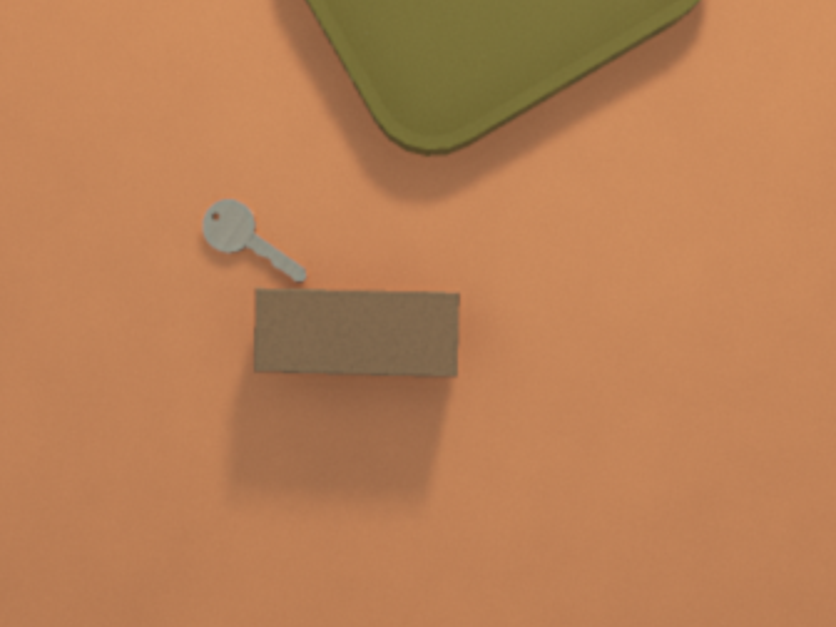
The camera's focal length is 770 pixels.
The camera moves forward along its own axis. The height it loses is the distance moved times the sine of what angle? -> Around 86°
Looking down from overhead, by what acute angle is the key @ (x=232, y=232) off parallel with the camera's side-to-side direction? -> Around 44°
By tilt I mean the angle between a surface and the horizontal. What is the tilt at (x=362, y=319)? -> Around 0°
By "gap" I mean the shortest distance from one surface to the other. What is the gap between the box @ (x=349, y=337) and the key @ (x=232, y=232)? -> Around 0.006m
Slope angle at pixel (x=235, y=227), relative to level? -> Around 0°
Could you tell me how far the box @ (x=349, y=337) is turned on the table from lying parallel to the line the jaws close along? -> Around 3°
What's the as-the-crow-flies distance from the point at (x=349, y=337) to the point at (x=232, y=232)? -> Around 0.083m
